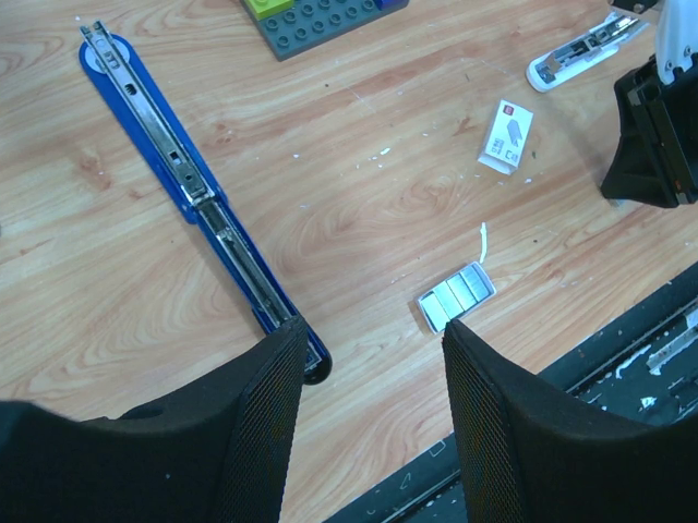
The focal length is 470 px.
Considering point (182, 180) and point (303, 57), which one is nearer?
point (182, 180)

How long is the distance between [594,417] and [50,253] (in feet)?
1.12

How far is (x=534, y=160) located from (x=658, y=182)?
0.10 m

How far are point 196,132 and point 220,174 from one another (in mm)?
37

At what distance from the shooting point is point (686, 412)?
36.5 cm

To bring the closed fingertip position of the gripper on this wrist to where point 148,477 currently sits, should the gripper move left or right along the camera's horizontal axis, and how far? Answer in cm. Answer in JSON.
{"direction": "left", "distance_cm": 3.0}

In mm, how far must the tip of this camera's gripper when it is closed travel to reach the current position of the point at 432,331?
202

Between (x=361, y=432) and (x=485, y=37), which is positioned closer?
(x=361, y=432)

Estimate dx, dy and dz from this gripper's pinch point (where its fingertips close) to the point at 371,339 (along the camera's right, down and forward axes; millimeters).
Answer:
(9, 37, 193)

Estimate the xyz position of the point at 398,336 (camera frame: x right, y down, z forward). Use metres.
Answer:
(0.037, 0.055, 0.346)

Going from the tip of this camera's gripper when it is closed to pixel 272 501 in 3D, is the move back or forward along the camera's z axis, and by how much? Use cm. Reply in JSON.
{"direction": "back", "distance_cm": 4.9}

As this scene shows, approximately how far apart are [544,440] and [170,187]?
0.31 meters

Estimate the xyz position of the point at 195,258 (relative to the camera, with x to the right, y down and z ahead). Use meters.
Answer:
(-0.106, -0.002, 0.332)

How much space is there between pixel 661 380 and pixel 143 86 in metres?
0.46

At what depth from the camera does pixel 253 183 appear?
1.147 ft

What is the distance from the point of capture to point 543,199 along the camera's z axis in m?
0.39

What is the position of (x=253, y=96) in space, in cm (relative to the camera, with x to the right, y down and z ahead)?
(-7.2, -12.6, 36.3)

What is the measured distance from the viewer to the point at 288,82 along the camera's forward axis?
37.0cm

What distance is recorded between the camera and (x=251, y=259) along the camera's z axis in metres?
0.31

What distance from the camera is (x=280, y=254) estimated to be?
343mm

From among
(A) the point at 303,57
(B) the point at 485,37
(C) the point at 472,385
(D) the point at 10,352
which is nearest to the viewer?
(C) the point at 472,385

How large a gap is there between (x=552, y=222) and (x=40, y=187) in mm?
383

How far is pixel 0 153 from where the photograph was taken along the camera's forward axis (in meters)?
0.32

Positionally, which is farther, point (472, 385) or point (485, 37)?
point (485, 37)

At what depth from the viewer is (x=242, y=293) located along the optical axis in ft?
1.03

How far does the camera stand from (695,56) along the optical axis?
287 mm

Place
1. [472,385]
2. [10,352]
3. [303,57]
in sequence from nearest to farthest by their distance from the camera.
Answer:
[472,385]
[10,352]
[303,57]
